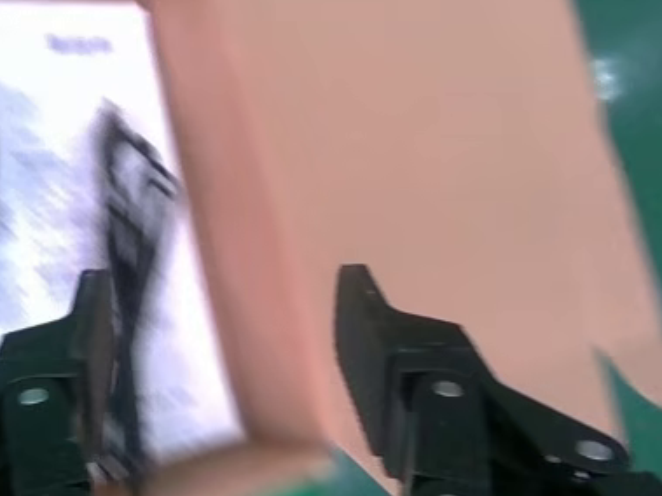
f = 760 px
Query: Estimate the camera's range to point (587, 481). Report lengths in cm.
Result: 10.4
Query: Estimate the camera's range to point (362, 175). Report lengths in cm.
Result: 36.8
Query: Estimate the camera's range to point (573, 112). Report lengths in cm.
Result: 48.4
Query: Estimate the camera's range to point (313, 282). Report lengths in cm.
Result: 33.5
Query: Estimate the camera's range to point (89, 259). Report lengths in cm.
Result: 32.5
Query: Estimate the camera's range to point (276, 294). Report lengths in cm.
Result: 33.3
